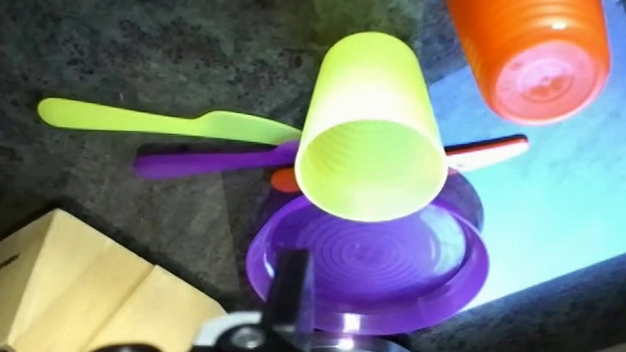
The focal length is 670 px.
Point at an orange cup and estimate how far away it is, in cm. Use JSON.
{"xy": [528, 20], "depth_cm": 28.3}
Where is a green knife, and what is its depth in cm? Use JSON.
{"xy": [159, 121], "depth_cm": 42.0}
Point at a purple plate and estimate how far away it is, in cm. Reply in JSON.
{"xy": [369, 257], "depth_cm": 52.8}
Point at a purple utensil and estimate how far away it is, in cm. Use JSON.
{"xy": [205, 163], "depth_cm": 44.5}
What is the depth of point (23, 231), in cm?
49.1
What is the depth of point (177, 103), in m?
0.414
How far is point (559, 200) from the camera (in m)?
0.487
